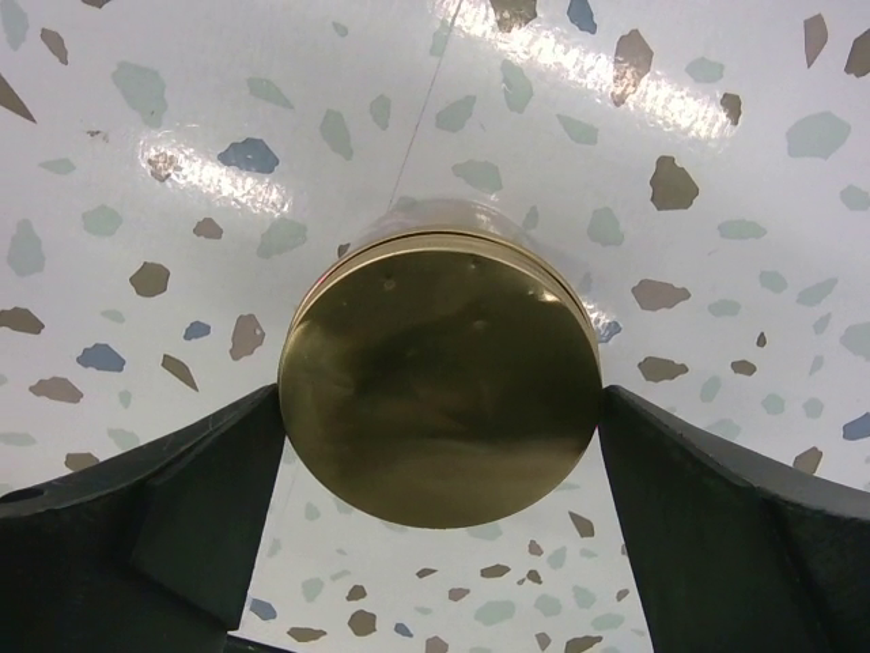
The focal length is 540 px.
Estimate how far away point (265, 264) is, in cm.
19.1
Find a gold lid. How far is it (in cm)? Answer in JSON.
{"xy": [439, 377], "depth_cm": 13.1}
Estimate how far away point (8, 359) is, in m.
0.208
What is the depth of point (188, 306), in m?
0.198
